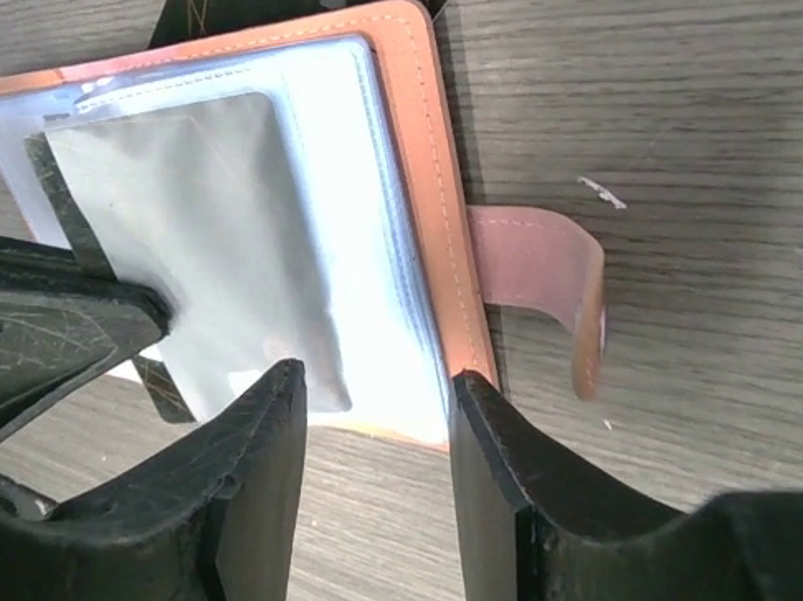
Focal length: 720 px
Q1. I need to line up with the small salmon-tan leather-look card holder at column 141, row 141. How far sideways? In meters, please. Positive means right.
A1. -0.052

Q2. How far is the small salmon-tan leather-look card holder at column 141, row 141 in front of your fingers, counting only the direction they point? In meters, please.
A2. 0.044

